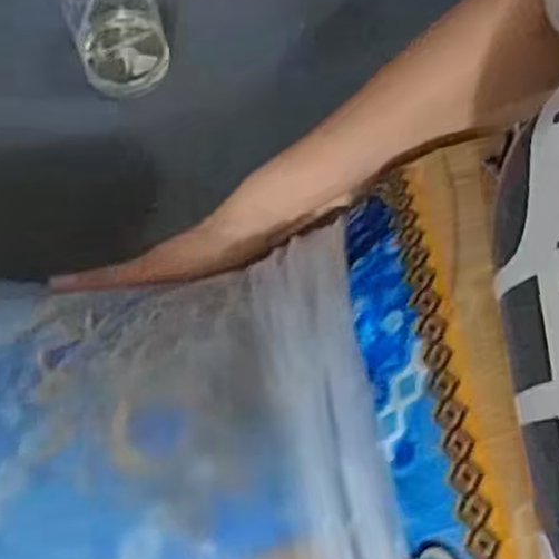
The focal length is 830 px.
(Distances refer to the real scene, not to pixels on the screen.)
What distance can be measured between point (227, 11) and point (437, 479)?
500 mm

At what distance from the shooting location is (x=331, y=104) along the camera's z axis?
0.700 metres

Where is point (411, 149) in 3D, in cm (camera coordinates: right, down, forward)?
(7.5, -7.4, 47.7)

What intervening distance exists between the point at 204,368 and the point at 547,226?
0.617 ft

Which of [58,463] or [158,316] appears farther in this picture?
[158,316]

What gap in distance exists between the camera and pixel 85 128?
2.249 feet

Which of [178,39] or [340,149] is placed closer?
[340,149]

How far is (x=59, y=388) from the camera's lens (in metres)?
0.412

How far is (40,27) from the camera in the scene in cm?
74.3

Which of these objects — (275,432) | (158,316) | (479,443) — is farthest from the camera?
(158,316)

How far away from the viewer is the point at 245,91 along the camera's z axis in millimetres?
701

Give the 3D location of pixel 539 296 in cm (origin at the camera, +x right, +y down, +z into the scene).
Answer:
(9.1, 0.6, 29.4)

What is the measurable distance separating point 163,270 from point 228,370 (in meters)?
0.105

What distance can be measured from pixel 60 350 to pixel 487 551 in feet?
0.745

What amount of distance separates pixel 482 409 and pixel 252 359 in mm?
114

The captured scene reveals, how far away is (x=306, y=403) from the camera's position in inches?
15.59

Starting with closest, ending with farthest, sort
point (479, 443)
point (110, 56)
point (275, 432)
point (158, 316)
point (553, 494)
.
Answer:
point (553, 494)
point (479, 443)
point (275, 432)
point (158, 316)
point (110, 56)

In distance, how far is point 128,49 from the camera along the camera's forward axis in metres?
0.699

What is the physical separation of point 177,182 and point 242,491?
0.344m

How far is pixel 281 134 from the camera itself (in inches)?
27.32

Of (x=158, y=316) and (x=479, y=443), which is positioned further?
(x=158, y=316)

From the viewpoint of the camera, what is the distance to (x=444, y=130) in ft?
1.536

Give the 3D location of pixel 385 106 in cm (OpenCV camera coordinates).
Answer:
(6.0, -9.8, 47.0)
